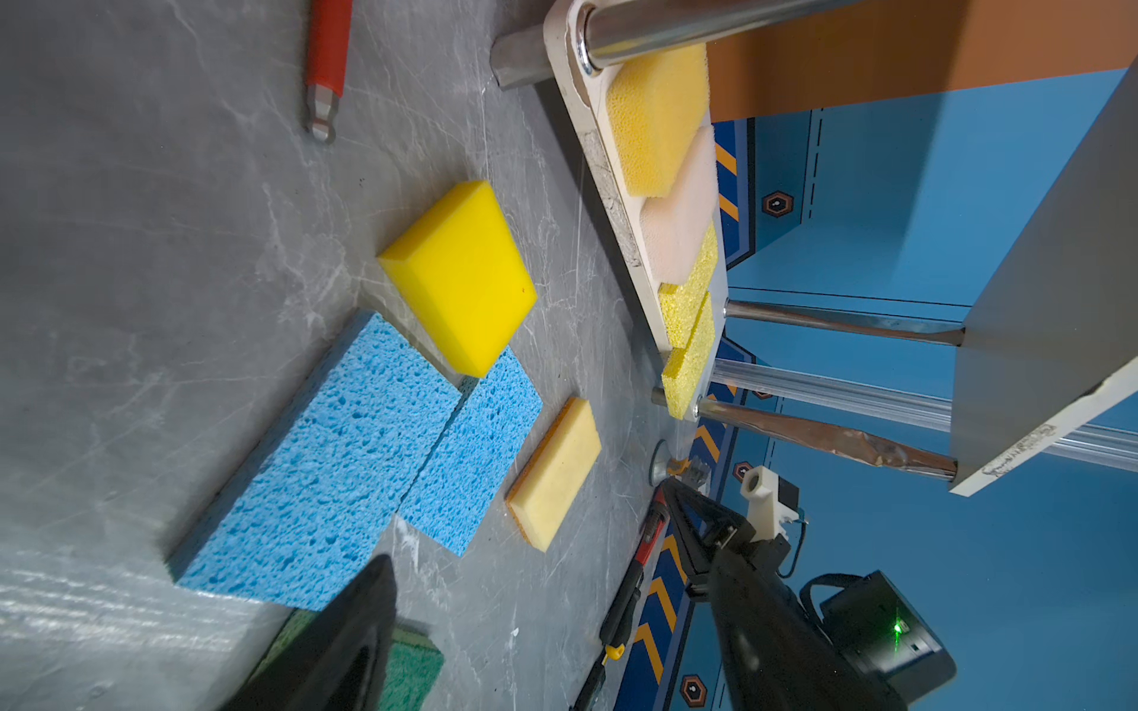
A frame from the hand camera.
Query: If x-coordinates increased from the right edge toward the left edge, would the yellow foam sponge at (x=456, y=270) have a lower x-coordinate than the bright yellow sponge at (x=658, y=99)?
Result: no
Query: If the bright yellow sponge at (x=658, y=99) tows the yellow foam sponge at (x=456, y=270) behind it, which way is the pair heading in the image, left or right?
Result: right
